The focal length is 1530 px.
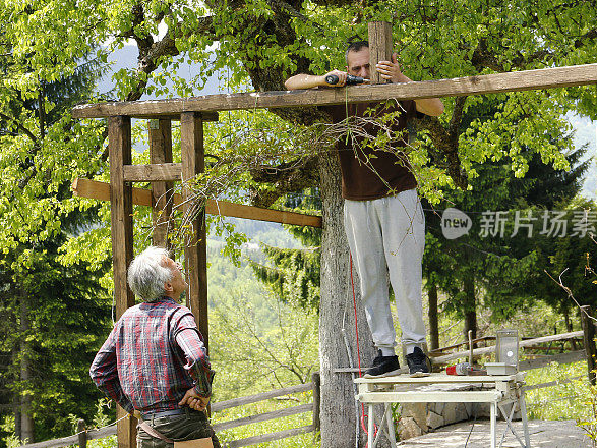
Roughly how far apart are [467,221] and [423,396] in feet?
77.7

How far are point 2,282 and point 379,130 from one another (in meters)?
28.5

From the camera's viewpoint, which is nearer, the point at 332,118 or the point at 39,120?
the point at 332,118

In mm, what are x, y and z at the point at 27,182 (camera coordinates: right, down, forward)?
(-3178, -484, 17864)

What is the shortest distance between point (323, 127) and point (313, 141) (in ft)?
0.85

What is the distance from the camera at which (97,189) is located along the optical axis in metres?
9.46

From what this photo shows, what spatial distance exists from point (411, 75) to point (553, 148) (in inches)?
195

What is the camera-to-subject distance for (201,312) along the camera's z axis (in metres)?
8.59

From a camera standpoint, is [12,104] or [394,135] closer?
[394,135]

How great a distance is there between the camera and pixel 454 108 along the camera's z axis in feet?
56.9

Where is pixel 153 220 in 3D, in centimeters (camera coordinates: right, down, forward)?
(-96, -2, 1003)

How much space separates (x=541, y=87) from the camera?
297 inches

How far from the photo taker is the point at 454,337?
42.9m

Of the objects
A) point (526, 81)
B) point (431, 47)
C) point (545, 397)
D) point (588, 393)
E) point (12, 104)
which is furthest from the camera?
point (12, 104)

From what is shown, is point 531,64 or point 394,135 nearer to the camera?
point 394,135

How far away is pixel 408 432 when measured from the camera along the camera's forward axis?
17.5 meters

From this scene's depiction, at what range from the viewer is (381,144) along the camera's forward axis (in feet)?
25.8

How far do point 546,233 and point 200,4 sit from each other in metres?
16.0

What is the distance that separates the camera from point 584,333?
1975cm

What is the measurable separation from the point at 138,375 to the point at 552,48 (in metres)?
10.5

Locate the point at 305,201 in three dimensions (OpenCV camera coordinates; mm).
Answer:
(147, -472, 31498)

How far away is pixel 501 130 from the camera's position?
21.6 meters

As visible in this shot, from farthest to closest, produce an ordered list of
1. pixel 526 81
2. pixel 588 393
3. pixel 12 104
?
1. pixel 12 104
2. pixel 588 393
3. pixel 526 81
